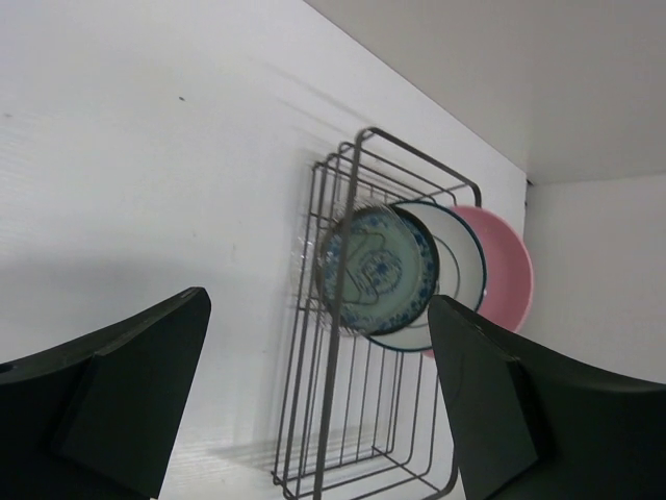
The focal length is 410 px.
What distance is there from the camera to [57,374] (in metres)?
0.071

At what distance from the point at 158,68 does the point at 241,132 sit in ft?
0.322

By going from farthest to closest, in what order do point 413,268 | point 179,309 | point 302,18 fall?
point 302,18 > point 413,268 > point 179,309

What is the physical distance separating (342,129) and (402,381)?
1.249 feet

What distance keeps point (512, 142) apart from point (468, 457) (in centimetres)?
80.6

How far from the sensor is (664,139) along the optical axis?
2.317ft

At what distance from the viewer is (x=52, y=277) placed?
318mm

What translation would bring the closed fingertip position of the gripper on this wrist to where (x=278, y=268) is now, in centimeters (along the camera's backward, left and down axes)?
(-31.8, 5.6, 0.0)

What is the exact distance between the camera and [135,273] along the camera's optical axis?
36.1 cm

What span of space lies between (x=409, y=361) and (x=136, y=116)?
1.632 feet

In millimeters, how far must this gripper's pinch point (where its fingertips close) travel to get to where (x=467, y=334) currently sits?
60

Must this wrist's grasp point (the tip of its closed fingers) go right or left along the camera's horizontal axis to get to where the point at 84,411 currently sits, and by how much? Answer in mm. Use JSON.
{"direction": "left", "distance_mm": 42}

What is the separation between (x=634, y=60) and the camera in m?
0.520

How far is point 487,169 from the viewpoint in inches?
32.06

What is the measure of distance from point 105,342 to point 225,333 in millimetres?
341

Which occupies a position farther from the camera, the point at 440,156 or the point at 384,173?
the point at 440,156

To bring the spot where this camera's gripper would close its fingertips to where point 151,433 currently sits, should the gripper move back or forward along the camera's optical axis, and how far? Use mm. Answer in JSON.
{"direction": "back", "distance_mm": 44}

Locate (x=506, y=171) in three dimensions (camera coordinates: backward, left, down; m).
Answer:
(-0.874, -0.372, -0.177)

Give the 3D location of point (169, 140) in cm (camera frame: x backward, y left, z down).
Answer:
(-38.1, 15.4, -10.6)

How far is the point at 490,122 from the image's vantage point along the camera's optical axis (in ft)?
2.400

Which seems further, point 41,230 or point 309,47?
point 309,47

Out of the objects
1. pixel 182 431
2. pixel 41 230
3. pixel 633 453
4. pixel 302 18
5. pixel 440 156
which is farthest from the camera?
pixel 440 156

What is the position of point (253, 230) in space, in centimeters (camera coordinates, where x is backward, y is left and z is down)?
(-44.5, 8.7, -2.5)

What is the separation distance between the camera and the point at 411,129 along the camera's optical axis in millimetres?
641

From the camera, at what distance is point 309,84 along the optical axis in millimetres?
499

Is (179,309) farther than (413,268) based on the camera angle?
No

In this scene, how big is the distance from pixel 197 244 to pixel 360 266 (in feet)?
0.587
